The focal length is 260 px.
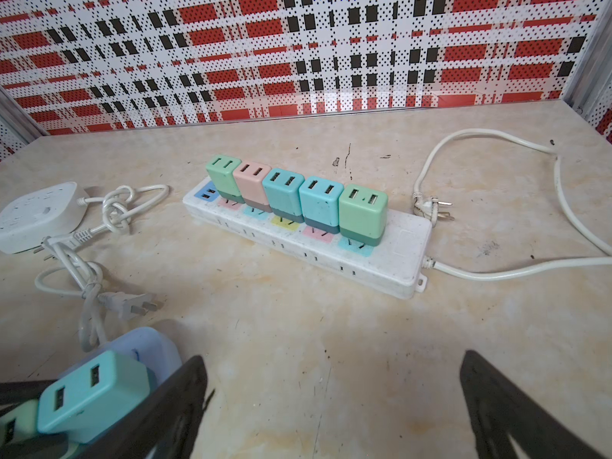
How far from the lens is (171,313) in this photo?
277mm

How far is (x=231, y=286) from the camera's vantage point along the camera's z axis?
0.284m

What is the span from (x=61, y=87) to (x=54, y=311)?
569 millimetres

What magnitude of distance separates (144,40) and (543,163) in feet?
2.362

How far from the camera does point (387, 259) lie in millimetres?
231

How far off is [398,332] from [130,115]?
747 millimetres

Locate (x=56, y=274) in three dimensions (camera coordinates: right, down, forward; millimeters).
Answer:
(-307, 52, 348)

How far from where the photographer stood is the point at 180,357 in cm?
24.4

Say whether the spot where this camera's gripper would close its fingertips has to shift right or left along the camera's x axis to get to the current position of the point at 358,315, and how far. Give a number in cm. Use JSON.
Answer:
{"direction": "right", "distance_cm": 4.0}

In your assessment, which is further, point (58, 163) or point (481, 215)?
point (58, 163)

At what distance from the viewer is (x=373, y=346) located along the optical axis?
0.215 m

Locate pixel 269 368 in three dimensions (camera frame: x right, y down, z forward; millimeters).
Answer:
(-30, 109, 222)

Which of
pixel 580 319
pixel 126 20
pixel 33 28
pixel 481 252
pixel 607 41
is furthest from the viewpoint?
pixel 33 28

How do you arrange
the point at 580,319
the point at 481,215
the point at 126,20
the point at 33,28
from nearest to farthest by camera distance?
1. the point at 580,319
2. the point at 481,215
3. the point at 126,20
4. the point at 33,28

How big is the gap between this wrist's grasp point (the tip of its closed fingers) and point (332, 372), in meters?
0.129

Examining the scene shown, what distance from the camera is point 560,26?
378 millimetres

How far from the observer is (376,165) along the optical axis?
375mm

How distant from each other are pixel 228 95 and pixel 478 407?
2.111 ft

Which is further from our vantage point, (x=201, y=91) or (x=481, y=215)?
(x=201, y=91)

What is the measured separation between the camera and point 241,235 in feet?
1.051

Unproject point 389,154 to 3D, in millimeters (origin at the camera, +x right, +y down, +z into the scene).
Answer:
(131, -109, 386)

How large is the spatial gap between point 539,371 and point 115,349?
33.6 cm

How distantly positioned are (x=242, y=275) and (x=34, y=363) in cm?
20.2

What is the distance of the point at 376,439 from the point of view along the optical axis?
0.176 m

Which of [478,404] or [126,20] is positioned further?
[126,20]

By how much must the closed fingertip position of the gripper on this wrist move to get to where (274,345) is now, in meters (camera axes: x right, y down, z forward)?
(-0.036, 0.047, 0.137)

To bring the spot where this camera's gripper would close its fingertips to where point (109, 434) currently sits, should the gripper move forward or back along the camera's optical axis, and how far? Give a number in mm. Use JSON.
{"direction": "back", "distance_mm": 27}
